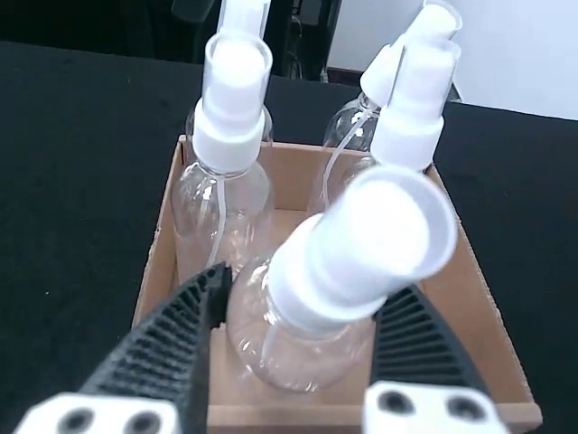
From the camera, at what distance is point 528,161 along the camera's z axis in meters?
0.338

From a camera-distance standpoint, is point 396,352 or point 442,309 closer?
point 396,352

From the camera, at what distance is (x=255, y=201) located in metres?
0.156

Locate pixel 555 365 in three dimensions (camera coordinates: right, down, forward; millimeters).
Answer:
(149, 84, 224)

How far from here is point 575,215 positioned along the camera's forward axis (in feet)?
0.990

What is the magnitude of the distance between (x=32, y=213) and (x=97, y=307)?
8.4cm

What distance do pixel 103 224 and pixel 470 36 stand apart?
112.0 cm

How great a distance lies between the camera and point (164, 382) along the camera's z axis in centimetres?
8.5

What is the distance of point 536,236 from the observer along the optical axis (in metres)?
0.285

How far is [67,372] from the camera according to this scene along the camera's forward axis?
0.195 m

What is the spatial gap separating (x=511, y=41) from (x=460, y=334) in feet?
3.018

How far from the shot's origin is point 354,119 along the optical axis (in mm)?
195

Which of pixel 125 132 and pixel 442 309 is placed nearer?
pixel 442 309

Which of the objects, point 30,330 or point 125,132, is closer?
point 30,330

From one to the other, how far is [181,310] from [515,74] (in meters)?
1.001

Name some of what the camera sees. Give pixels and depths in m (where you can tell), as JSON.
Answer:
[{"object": "tilted bottle", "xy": [289, 344]}, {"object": "cardboard box", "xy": [163, 245], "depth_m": 0.195}]

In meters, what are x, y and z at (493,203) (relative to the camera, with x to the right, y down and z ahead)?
(0.154, -0.005, 0.302)

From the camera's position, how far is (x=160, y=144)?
0.309 metres
